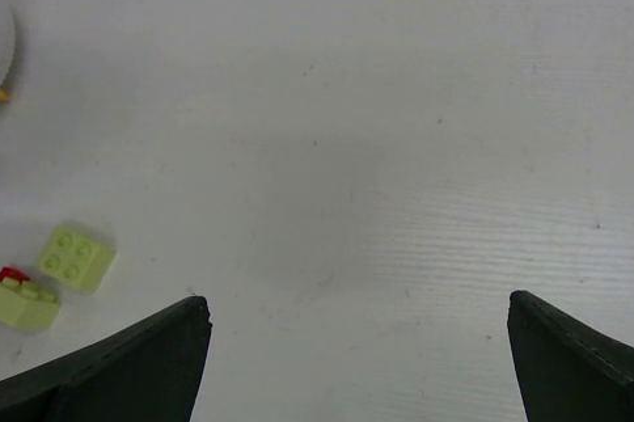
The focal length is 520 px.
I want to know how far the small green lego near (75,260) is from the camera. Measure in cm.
33.8
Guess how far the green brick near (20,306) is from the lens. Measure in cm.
32.3
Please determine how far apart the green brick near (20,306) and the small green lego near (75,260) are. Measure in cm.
4.2
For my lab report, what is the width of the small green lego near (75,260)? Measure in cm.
4.1
